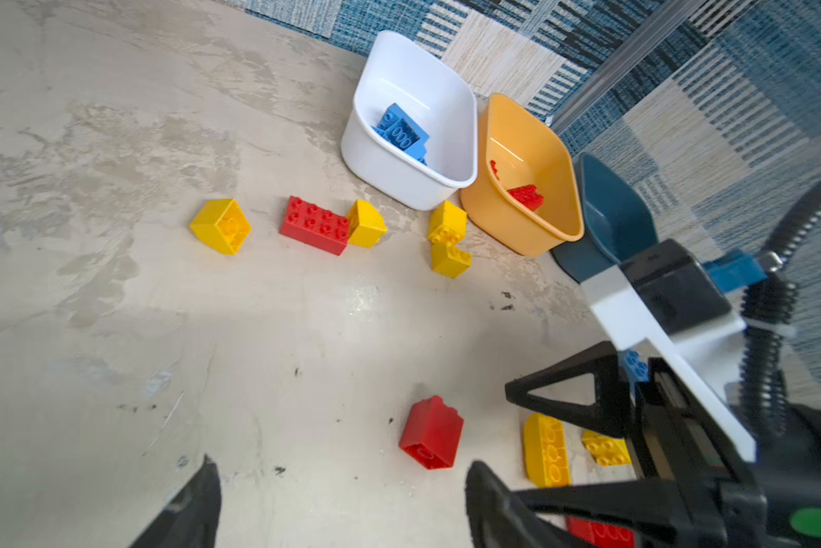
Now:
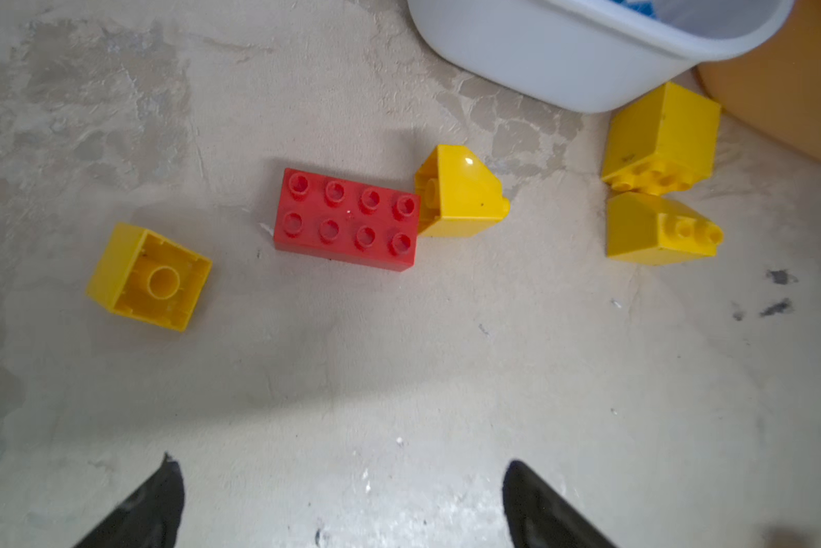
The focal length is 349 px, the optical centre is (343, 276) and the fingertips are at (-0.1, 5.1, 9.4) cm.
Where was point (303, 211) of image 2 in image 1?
[298, 212]
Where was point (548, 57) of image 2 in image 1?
[399, 179]
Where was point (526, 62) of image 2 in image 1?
[391, 180]
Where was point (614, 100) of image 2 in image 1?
[427, 204]
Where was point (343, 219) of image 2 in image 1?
[316, 220]
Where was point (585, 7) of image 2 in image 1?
[409, 160]
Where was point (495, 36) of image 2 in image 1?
[378, 167]
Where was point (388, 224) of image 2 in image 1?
[335, 226]
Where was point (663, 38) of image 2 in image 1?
[438, 177]
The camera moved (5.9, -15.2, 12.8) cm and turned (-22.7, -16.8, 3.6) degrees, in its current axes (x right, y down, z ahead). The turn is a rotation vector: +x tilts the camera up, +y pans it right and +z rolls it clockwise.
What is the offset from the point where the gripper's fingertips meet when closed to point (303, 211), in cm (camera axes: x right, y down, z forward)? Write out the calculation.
Match in image 1: (298, 212)
Lens distortion: small
Corrected for the turn = (298, 212) rotated by (22.7, 16.8, -3.6) degrees = (394, 47)
Shift in y = 47 - 211 = -164 px
Pixels from centre = 47 - 276 = -229 px
Depth = (focal length × move down - pixels from centre × move ahead) / shift = (349 × (-15.2) - (-229) × 12.8) / (-164) = (-5304.8 - (-2931.2)) / (-164) = -2373.6 / (-164) = 14.5 cm
Right of the camera ≈ -1.7 cm
Down from the camera ≈ -2.5 cm
From the fingertips = (right, down, depth) - fingertips = (-1.7, -2.5, 14.5) - (-0.1, 5.1, 9.4) = (-1.6, -7.6, 5.1) cm
Between the fingers? no
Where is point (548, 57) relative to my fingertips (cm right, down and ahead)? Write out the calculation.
Match in image 1: (399, 179)
Lens distortion: small
Corrected for the turn = (399, 179) rotated by (22.7, 16.8, -3.6) degrees = (529, -32)
Shift in y = -32 - 57 = -89 px
Pixels from centre = -32 - 276 = -308 px
Depth = (focal length × move down - pixels from centre × move ahead) / shift = (349 × (-15.2) - (-308) × 12.8) / (-89) = (-5304.8 - (-3942.4)) / (-89) = -1362.4 / (-89) = 15.3 cm
Right of the camera ≈ 9.1 cm
Down from the camera ≈ -9.0 cm
From the fingertips = (right, down, depth) - fingertips = (9.1, -9.0, 15.3) - (-0.1, 5.1, 9.4) = (9.2, -14.1, 5.9) cm
Between the fingers? no
